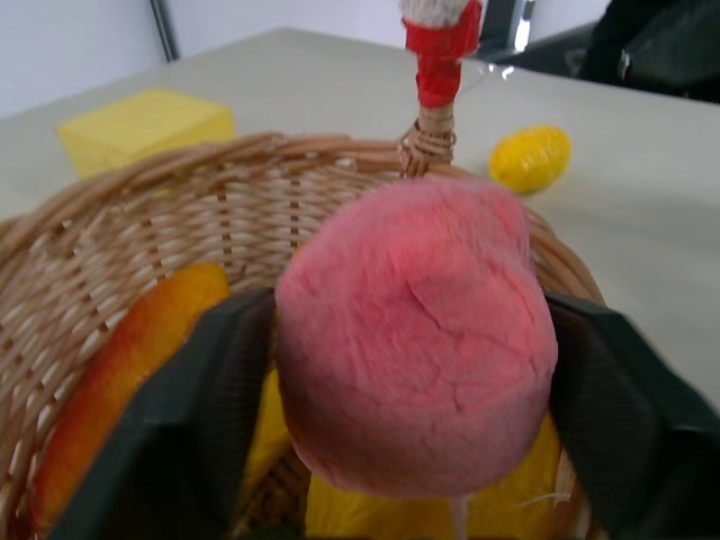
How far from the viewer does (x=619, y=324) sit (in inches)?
2.95

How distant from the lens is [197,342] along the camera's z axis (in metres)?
0.072

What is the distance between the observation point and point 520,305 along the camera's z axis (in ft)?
0.262

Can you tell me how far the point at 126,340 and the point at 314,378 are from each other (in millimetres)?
130

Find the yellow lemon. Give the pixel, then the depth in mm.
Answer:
[529,158], 345 mm

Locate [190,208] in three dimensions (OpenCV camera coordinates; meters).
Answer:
(-0.082, -0.030, 0.212)

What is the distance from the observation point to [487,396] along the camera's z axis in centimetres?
7.6

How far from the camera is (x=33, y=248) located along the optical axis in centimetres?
16.3

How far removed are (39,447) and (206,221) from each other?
0.380 ft

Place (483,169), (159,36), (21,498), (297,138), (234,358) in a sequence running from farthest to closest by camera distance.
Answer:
(159,36) > (483,169) > (297,138) > (21,498) > (234,358)

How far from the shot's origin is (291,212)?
231mm

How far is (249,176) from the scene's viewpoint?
21.6cm

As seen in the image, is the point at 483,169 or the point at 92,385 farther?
the point at 483,169

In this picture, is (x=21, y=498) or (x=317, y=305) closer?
(x=317, y=305)

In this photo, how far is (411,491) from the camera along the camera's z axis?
82 mm

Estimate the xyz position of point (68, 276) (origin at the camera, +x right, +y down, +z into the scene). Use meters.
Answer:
(-0.119, 0.002, 0.178)

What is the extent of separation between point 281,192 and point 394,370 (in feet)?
0.540

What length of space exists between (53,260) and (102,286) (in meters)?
0.024
